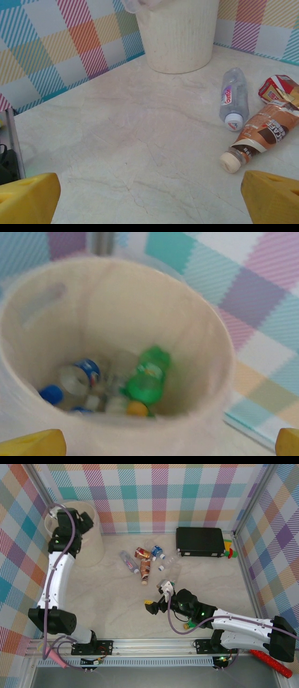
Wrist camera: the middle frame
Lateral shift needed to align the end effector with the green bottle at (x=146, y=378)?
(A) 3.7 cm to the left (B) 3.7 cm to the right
(A)

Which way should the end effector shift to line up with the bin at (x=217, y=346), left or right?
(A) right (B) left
(A)

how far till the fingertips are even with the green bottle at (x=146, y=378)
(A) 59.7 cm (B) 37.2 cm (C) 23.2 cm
(C)

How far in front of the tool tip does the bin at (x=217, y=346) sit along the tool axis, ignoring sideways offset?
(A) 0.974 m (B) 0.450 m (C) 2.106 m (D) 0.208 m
(D)

